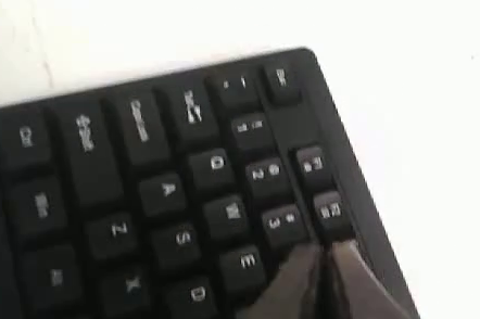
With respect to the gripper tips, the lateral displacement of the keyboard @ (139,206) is 2.4 inches to the left.
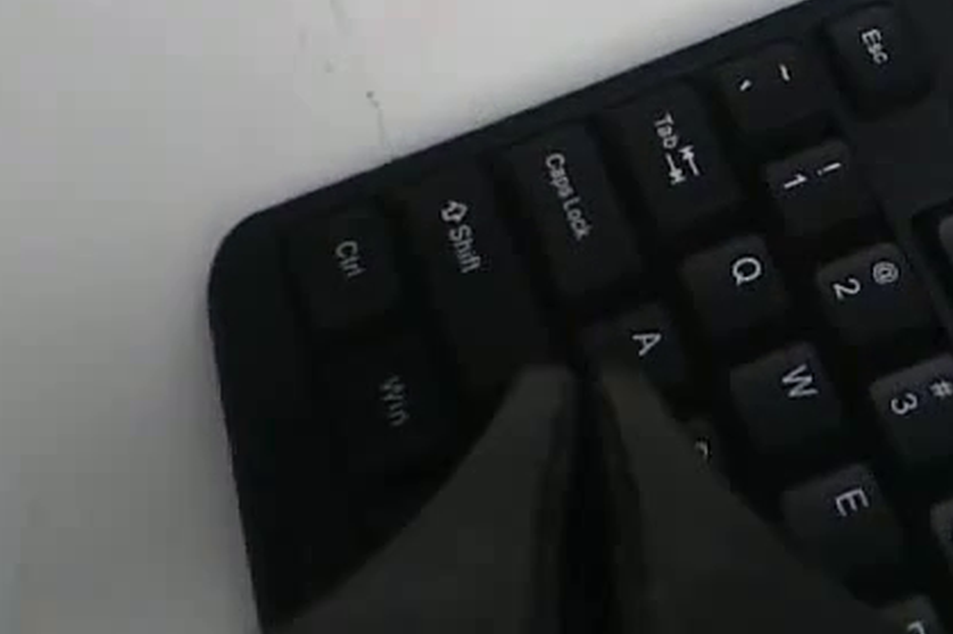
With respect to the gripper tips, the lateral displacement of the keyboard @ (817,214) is 1.5 inches to the right.
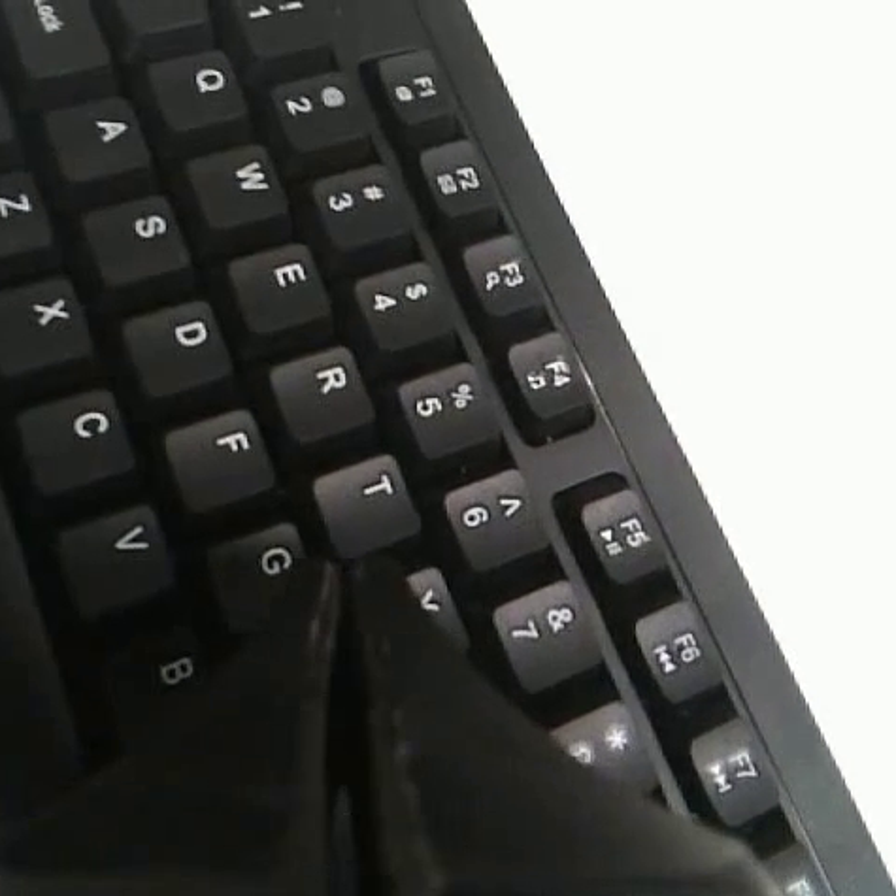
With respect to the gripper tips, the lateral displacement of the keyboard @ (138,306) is 1.2 inches to the left.
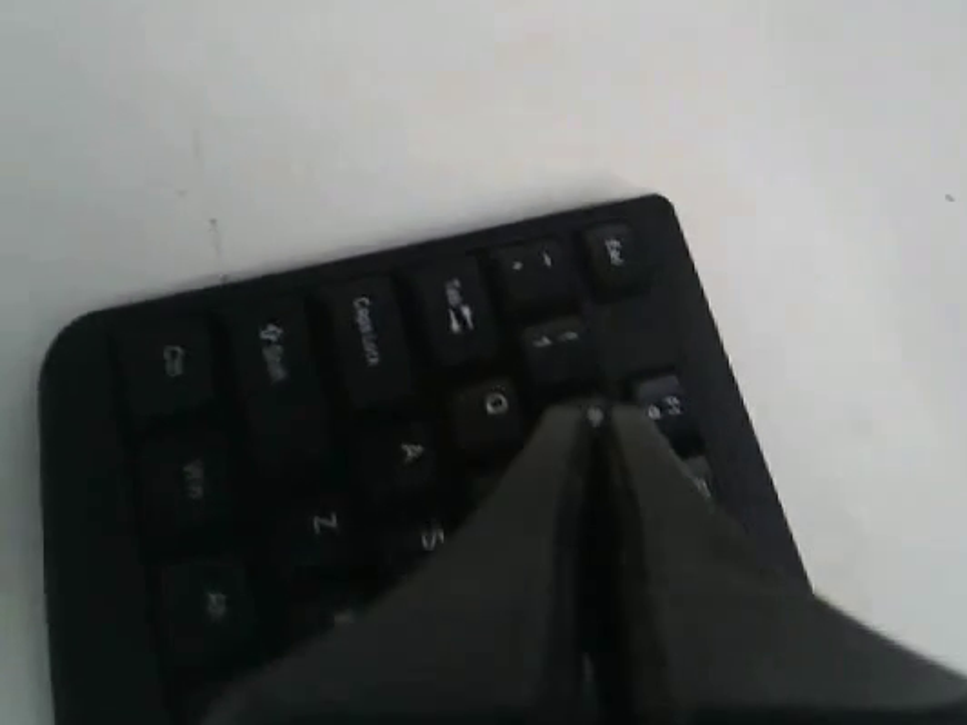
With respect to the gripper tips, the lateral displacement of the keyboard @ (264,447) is 2.5 inches to the left.
